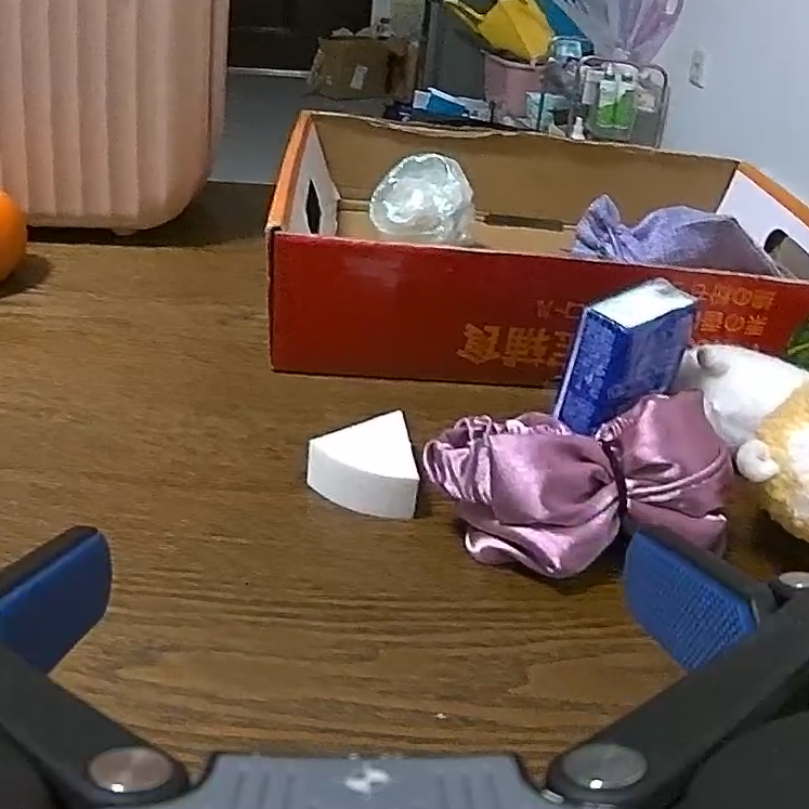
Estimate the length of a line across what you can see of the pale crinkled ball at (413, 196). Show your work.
True size ≈ 6.3 cm
Edges: (370, 194), (473, 201)
Size in the image = sqrt((473 - 370)^2 + (201 - 194)^2) = 103 px
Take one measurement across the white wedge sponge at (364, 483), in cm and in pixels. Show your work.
True size ≈ 3.5 cm
Edges: (349, 427), (374, 517)
Size in the image = sqrt((374 - 349)^2 + (517 - 427)^2) = 93 px
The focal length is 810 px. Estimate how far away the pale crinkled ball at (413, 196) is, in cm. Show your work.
Depth = focal length * true size / size in the image = 810 * 6.3 / 103 = 49.5 cm
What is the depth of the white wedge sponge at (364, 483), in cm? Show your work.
Depth = focal length * true size / size in the image = 810 * 3.5 / 93 = 30.5 cm
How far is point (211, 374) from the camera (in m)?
0.374
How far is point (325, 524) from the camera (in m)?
0.293
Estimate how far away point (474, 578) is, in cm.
27.4
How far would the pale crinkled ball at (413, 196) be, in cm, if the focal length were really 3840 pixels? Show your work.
Depth = focal length * true size / size in the image = 3840 * 6.3 / 103 = 234.9 cm
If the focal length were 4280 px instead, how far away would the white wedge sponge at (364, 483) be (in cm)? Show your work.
Depth = focal length * true size / size in the image = 4280 * 3.5 / 93 = 161.1 cm
